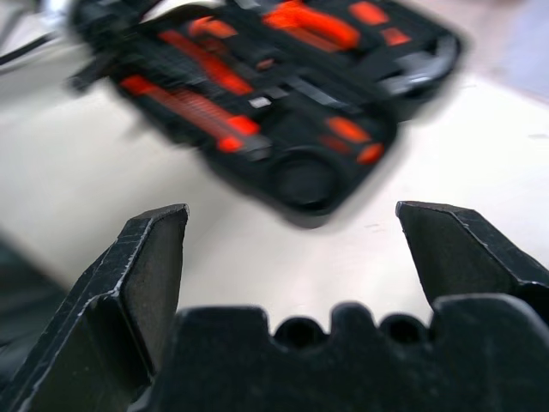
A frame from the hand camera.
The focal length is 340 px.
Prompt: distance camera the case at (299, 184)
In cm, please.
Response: 25.4 cm

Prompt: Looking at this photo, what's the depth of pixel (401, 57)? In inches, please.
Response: 12.4 in

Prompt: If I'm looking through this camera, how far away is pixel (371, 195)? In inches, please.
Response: 10.9 in

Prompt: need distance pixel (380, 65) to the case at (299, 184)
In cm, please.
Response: 15.1 cm

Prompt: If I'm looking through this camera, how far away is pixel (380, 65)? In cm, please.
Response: 31.2 cm

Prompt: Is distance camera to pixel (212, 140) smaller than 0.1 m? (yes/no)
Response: no

